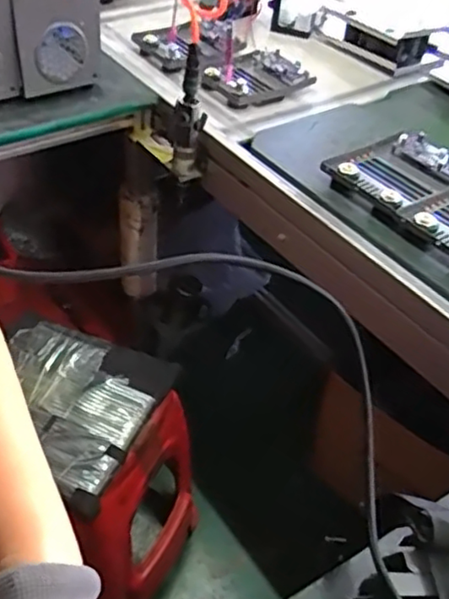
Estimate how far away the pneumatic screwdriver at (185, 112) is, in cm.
104.8
